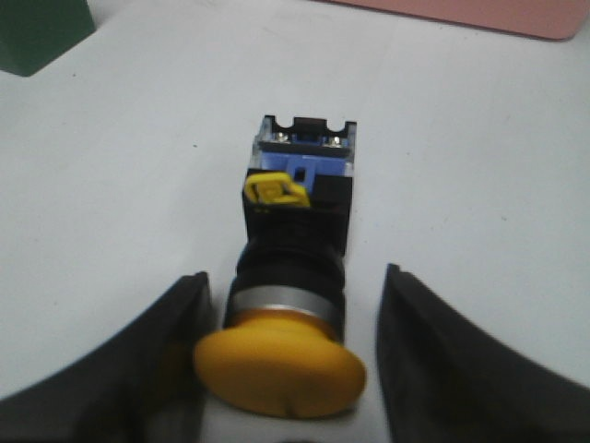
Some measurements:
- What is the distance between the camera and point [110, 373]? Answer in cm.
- 7.4 cm
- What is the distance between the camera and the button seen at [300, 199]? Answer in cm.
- 11.7 cm
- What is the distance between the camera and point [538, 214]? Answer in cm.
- 15.9 cm
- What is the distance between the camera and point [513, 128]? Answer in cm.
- 18.9 cm
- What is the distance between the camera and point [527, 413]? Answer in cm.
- 6.0 cm
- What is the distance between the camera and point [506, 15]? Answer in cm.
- 22.4 cm
